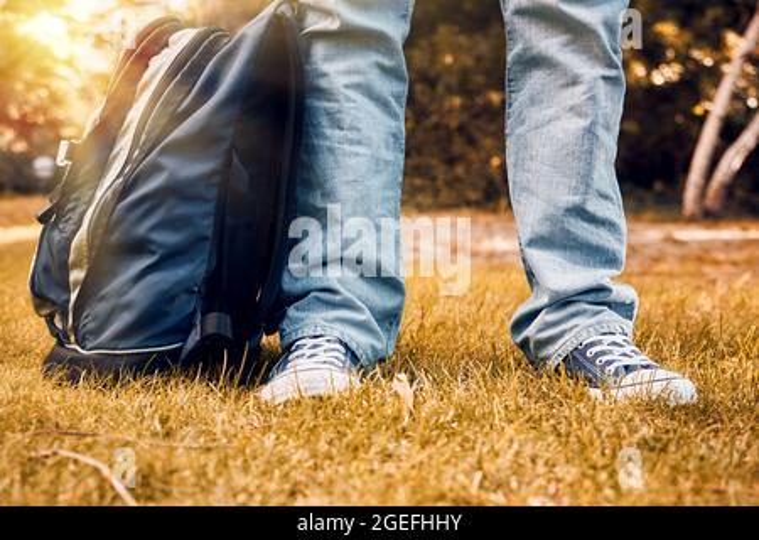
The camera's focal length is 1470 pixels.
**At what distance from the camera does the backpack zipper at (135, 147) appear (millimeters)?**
Maybe 2108 mm.

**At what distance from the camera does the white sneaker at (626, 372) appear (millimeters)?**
Maybe 2037 mm.

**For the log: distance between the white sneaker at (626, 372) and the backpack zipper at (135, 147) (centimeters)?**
Looks like 76.4 cm.

